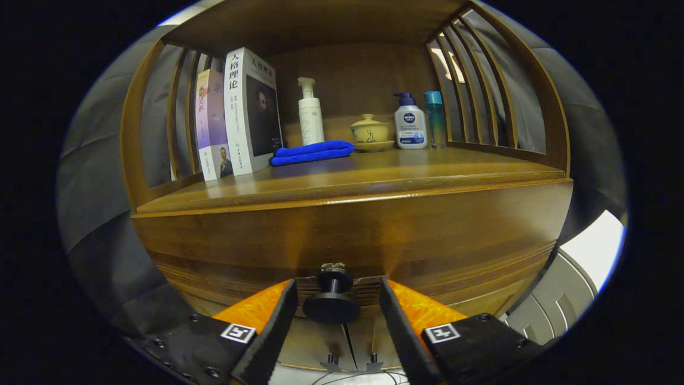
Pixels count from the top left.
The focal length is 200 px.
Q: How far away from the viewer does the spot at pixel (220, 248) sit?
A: 14.1 cm
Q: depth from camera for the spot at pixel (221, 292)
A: 15.7 cm
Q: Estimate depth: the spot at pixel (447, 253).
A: 12.9 cm
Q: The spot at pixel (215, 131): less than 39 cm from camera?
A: yes
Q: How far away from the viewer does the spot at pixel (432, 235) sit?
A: 12.6 cm
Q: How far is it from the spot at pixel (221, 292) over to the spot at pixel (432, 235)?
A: 21.9 cm
